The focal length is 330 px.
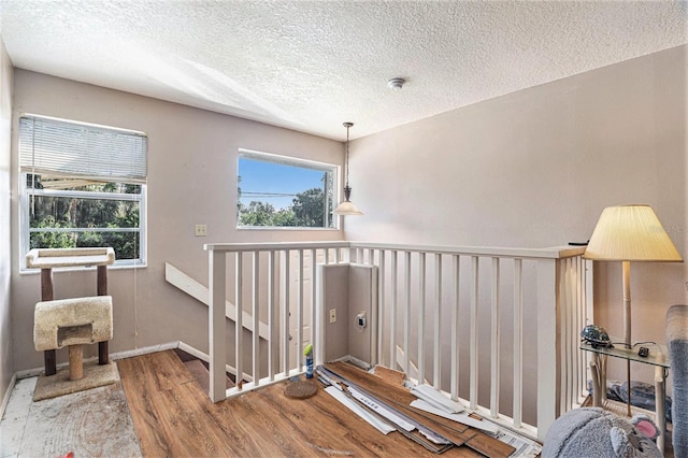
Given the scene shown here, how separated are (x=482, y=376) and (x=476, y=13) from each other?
303 cm

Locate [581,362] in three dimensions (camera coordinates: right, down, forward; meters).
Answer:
(1.51, 0.85, 2.08)

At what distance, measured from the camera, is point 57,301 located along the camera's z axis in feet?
7.96

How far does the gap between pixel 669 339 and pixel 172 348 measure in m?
3.56

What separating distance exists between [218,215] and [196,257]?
1.63ft

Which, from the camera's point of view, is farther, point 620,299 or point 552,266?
point 620,299

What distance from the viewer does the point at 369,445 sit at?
5.49 ft

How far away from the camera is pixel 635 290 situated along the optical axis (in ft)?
7.54

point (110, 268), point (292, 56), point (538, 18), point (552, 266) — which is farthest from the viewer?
point (110, 268)

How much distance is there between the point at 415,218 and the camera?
12.5 ft

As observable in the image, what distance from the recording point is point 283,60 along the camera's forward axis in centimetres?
240

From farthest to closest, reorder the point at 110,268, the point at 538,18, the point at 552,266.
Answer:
1. the point at 110,268
2. the point at 538,18
3. the point at 552,266

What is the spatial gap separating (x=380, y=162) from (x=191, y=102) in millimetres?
2231

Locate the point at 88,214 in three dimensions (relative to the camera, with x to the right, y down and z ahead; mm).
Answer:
(-2270, -129, 2904)

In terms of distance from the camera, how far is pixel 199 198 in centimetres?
338

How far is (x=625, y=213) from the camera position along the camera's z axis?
173 centimetres

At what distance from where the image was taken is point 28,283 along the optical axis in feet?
8.55

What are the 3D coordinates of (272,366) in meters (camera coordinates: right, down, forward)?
(-0.51, 0.98, 2.33)

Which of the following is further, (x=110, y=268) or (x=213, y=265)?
(x=110, y=268)

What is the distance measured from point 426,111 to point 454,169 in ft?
2.24

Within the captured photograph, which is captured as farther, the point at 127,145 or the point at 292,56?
the point at 127,145

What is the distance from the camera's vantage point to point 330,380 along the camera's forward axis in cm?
233

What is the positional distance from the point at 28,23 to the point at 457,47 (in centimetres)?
271
